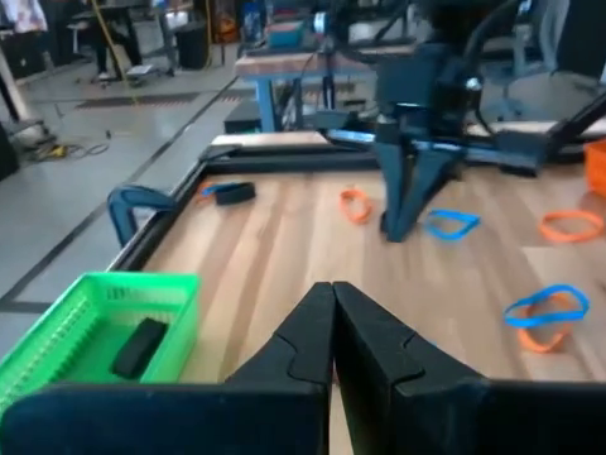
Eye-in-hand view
From where the picture was taken, the spot at x=105, y=178 is about 3.0 m away.
Comparing how far the spot at x=3, y=377 and the green basket at x=81, y=341 are from the camera, the farther is the green basket at x=81, y=341.
Depth-wise, the spot at x=227, y=48 exceeds the spot at x=19, y=53 by 1.5 m.
Between the spot at x=572, y=158 and the spot at x=90, y=36, the one that lies farther from the camera is the spot at x=90, y=36.
The distance from the camera to the spot at x=495, y=104 is 2.9 m.
